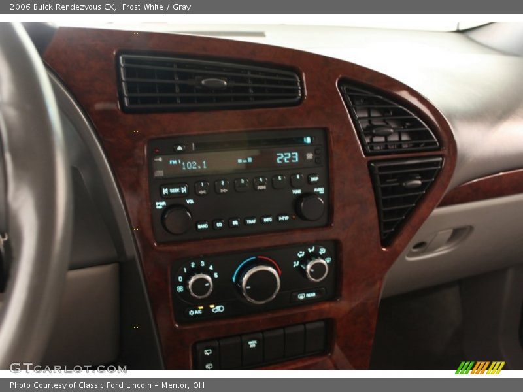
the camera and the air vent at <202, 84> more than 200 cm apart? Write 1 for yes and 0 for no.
0
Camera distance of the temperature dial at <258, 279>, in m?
approx. 0.99 m
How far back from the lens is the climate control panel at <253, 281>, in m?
approx. 0.99 m
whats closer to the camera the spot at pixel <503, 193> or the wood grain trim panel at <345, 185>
the wood grain trim panel at <345, 185>
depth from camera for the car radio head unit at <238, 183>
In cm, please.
approx. 97 cm
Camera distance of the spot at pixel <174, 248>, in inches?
approx. 38 in
